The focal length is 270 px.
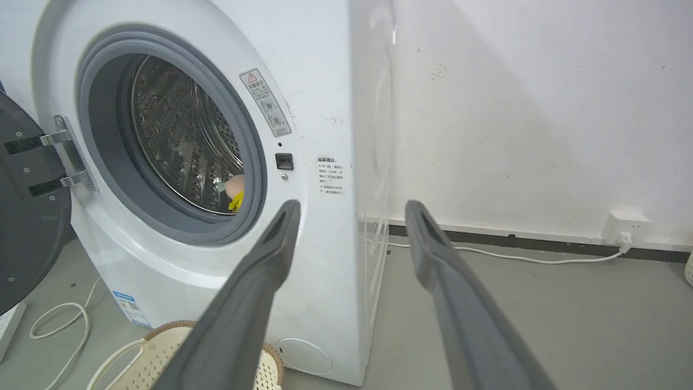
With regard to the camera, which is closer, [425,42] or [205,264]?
[205,264]

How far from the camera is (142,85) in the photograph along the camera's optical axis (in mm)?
468

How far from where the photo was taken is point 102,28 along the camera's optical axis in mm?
347

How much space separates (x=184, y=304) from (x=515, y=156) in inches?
35.41

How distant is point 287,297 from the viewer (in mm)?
452

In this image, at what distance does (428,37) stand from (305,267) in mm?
634

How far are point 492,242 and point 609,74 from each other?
1.665 feet

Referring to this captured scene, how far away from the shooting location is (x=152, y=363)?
50.7cm

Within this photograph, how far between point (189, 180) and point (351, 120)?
0.483m

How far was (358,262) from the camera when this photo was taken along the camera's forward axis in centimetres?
38.3

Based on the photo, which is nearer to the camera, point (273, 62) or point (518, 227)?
point (273, 62)

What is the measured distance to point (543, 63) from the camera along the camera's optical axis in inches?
24.45

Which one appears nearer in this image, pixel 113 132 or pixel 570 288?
pixel 113 132

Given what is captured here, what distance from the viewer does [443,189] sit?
2.694 ft

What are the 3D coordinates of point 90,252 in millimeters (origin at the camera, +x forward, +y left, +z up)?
(574, 577, -92)

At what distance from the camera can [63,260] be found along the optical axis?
930mm

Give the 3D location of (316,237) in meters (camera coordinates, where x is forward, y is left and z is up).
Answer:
(0.376, 0.044, -0.036)
